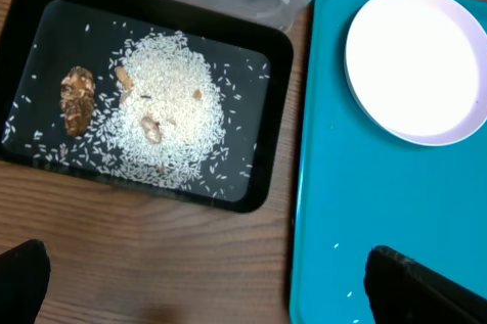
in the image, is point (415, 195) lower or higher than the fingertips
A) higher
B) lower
A
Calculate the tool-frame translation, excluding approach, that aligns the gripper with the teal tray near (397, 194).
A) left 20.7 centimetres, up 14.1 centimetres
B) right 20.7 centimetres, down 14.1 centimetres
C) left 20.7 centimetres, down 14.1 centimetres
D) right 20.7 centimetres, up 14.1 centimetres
B
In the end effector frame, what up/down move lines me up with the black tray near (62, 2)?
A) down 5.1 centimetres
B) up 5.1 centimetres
B
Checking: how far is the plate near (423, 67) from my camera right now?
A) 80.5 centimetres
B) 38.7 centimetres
B
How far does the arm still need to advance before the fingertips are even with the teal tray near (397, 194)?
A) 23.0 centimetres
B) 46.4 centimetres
A
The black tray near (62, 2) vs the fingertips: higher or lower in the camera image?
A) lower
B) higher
B
